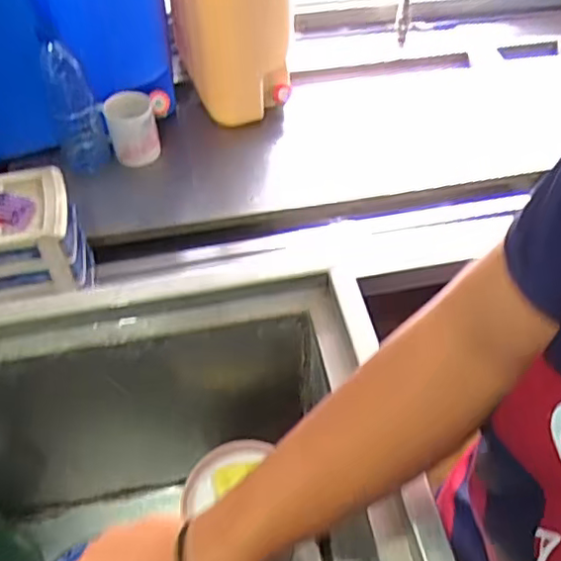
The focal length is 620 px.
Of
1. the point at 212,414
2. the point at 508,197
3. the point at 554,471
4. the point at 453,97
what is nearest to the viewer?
the point at 554,471

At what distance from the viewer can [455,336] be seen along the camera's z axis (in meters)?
0.375

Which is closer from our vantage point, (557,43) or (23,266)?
(23,266)

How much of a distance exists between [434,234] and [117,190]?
570 millimetres

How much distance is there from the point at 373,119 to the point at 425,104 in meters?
0.124

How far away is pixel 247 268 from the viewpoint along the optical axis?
98.3 cm

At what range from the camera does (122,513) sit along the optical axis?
2.912 ft

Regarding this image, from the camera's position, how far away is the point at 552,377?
0.312 metres

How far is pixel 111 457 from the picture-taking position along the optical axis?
85.6cm

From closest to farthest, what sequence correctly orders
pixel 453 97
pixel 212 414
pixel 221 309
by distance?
1. pixel 221 309
2. pixel 212 414
3. pixel 453 97

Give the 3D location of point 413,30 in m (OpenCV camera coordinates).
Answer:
(0.279, -0.522, 1.316)

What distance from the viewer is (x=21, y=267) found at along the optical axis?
828 mm

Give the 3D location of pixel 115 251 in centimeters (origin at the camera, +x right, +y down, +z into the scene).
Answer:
(-26.8, -4.5, 103.0)

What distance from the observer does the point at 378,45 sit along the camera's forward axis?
4.422ft

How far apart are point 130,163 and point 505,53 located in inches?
32.86

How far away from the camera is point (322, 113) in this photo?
120.6cm

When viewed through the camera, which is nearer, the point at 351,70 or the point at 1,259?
the point at 1,259

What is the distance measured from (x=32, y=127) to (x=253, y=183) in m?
0.387

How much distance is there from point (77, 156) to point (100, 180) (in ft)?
0.183

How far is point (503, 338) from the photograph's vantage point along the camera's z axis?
36.2 centimetres

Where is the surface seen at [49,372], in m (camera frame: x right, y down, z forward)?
(-0.237, 0.096, 0.648)

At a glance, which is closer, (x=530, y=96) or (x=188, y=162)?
(x=188, y=162)

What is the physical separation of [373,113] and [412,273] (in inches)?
17.38
